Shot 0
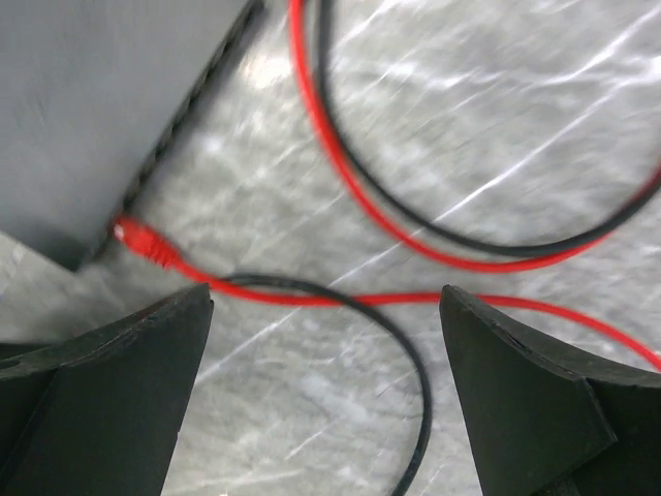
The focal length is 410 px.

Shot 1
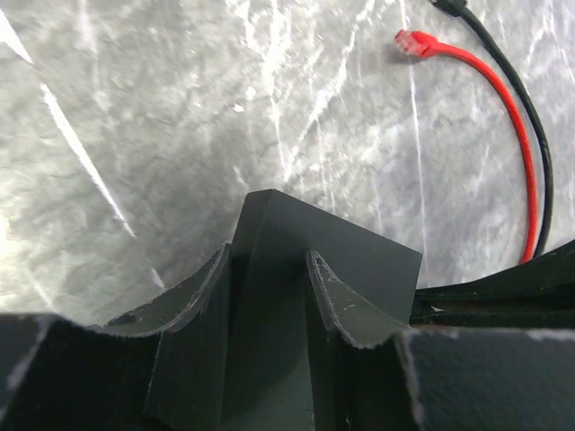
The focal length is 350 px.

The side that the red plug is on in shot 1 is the right.
